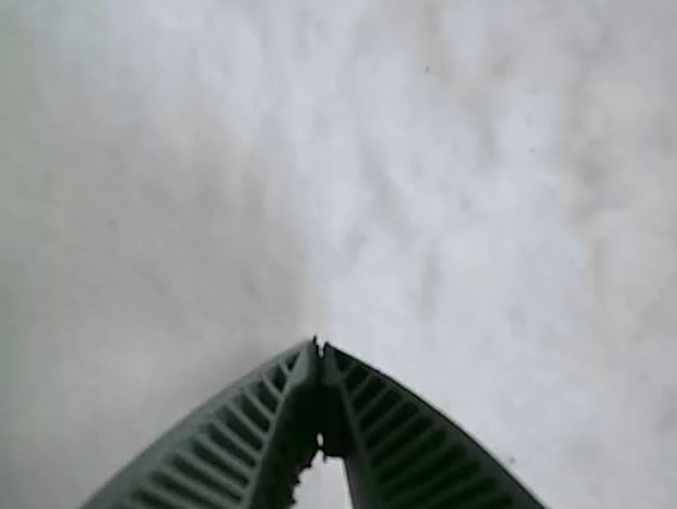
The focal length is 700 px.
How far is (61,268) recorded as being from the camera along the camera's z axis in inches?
5.65

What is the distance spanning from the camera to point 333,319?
0.14 meters

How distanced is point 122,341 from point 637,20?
115 millimetres

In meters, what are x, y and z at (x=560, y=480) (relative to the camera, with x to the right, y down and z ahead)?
(0.044, 0.045, 0.139)

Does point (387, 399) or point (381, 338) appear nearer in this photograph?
point (387, 399)

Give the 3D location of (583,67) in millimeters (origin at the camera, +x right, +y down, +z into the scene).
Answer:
(43, -33, 121)

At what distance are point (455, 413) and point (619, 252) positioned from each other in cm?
4.4

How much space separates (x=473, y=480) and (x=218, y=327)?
0.07 meters

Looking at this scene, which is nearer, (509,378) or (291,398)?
(291,398)

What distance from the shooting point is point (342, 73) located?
0.416ft

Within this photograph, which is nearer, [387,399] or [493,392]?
[387,399]

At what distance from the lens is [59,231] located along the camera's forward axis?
14.2cm

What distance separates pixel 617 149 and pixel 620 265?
0.02 m

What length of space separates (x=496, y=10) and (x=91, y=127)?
0.259 feet

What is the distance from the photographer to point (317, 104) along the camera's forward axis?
12.9 cm

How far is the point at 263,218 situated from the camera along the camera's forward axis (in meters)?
0.14

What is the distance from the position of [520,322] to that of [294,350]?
1.71 inches

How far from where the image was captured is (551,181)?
0.13 m

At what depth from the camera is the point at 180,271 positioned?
140mm

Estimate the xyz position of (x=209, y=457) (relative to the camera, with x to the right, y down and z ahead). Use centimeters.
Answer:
(-1.7, 2.7, 9.6)

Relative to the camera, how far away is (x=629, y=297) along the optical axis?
12.9 centimetres
